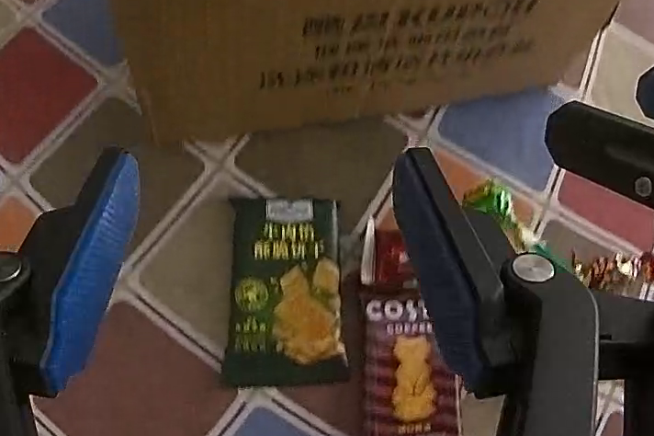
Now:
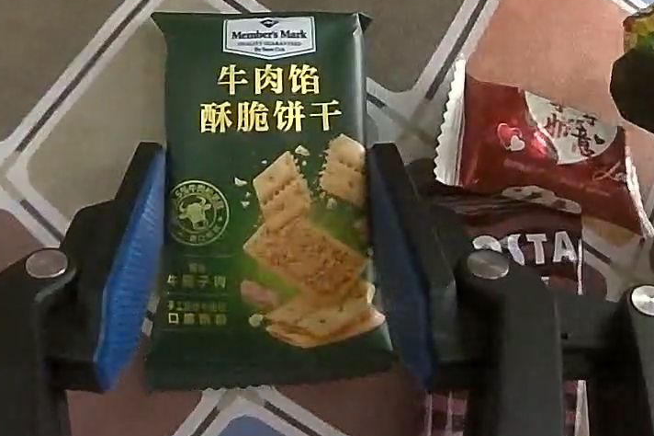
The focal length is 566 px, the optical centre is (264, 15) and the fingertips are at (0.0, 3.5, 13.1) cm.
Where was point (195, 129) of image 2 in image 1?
[250, 255]
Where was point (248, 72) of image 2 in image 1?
[278, 228]
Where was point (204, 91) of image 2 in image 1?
[255, 237]
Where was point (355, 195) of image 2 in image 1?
[330, 287]
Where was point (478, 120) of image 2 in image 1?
[382, 248]
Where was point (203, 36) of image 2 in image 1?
[255, 211]
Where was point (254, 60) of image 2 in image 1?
[282, 223]
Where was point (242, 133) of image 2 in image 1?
[275, 257]
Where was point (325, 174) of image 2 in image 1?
[315, 276]
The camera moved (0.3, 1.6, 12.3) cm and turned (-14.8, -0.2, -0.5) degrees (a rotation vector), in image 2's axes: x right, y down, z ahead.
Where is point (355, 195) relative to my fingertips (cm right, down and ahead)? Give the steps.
Same point in image 1: (330, 287)
Lens distortion: too large to triangulate
Depth by eye ≈ 11.2 cm
Right of the camera ≈ 1.9 cm
Down from the camera ≈ 3.7 cm
Offset = (right, down, depth) − fingertips = (1.9, 3.7, 11.2) − (0.0, 3.5, 13.1) = (1.9, 0.2, -1.9) cm
Between the fingers? yes
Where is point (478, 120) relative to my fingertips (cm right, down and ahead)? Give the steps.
Same point in image 1: (382, 248)
Lens distortion: noticeable, but triangulation still works here
Without the rotation = (382, 248) rotated by (14.8, 0.2, 0.5) degrees = (375, 91)
Shift in x = 375 − 478 = -103 px
Pixels from centre = 375 − 264 = 111 px
Depth = (focal length × move right − pixels from centre × move ahead) ÷ shift = (566 × 0.3 − 111 × 12.3) ÷ (-103) = (169.8 − 1365.3) ÷ (-103) = -1195.5 ÷ (-103) = 11.6 cm
Right of the camera ≈ 4.7 cm
Down from the camera ≈ 2.3 cm
Offset = (right, down, depth) − fingertips = (4.7, 2.3, 11.6) − (0.0, 3.5, 13.1) = (4.7, -1.2, -1.5) cm
Between the fingers? maybe
